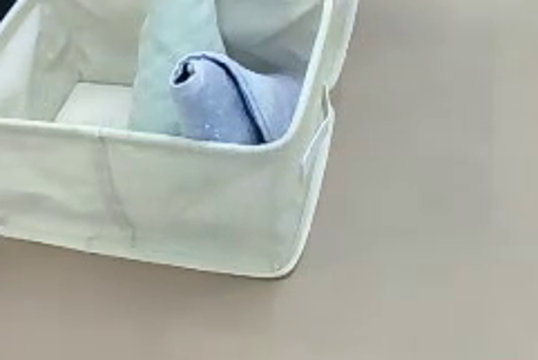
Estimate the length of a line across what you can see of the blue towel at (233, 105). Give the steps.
Real size ≈ 5.5 cm
Edge pixels: (230, 141), (238, 65)
Size in pixels = √((238 − 230)² + (141 − 65)²) = 76 px
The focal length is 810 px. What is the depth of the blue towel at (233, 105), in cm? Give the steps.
Depth = focal length × real size ÷ size in pixels = 810 × 5.5 ÷ 76 = 58.6 cm
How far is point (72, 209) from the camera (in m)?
0.65
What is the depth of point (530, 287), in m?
0.61
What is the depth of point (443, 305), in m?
0.61
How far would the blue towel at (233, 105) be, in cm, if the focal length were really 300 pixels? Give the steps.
Depth = focal length × real size ÷ size in pixels = 300 × 5.5 ÷ 76 = 21.7 cm
